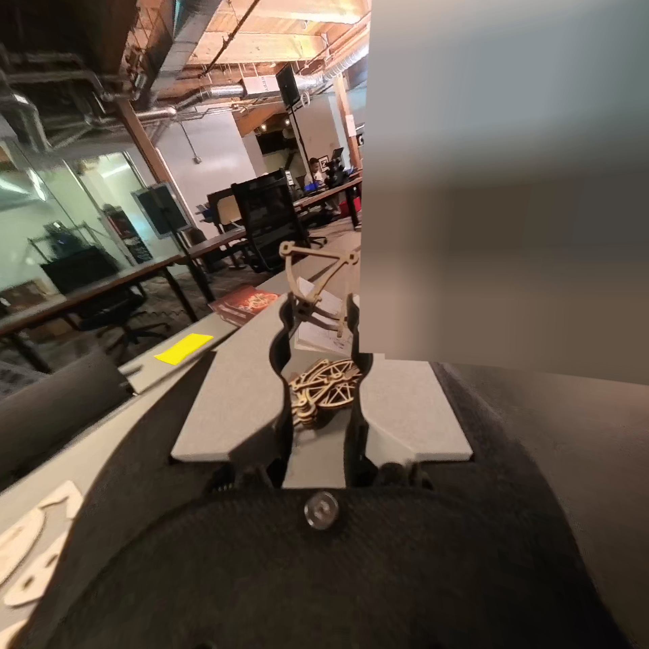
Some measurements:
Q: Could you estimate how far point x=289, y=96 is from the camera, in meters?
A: About 2.872 meters
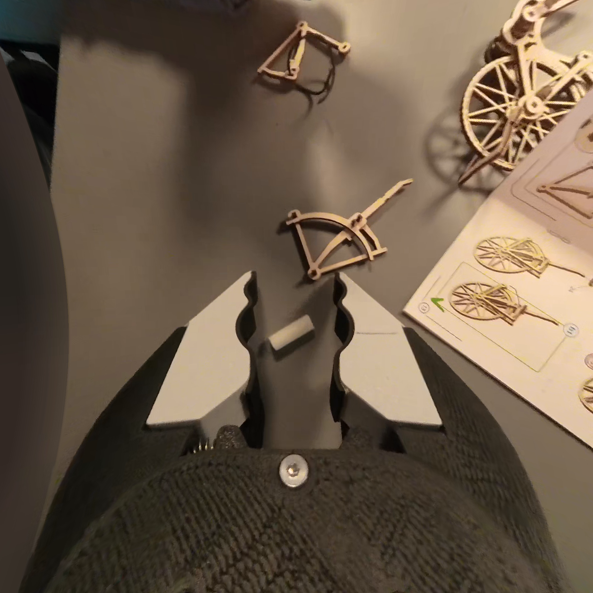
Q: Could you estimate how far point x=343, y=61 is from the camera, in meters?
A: About 0.173 meters
